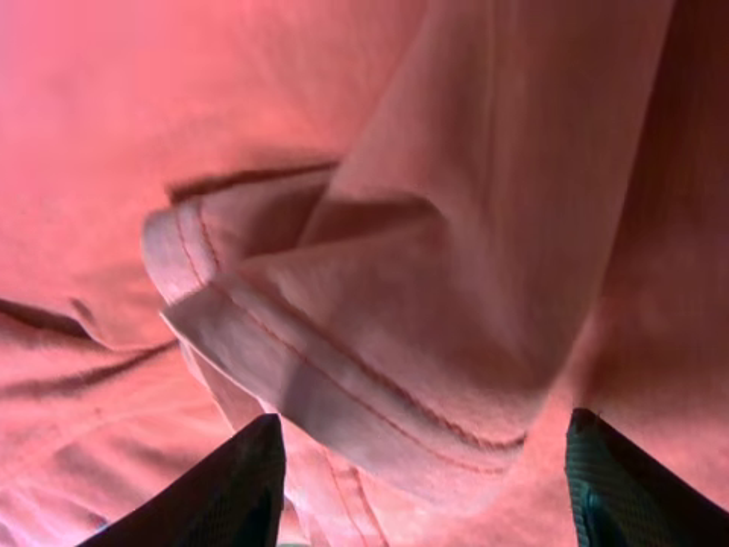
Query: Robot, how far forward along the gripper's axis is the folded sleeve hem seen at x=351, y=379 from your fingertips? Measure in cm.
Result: 0.9 centimeters.
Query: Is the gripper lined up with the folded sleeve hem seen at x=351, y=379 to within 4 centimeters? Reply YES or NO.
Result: YES.
